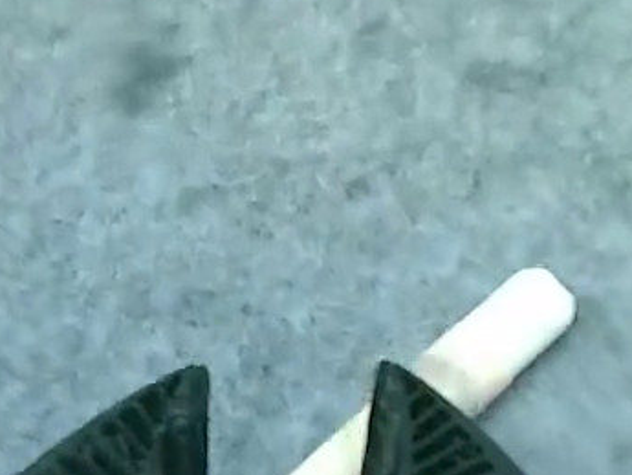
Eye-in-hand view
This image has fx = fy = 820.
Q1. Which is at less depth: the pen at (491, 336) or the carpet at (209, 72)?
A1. the pen

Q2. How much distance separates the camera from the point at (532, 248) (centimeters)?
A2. 13.6 centimetres

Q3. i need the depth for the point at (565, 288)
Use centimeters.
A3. 13.2 centimetres

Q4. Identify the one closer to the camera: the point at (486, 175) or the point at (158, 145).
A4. the point at (486, 175)

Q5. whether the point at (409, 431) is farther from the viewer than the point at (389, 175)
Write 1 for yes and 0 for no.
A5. 0

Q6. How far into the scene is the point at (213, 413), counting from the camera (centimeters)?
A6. 15.1 centimetres

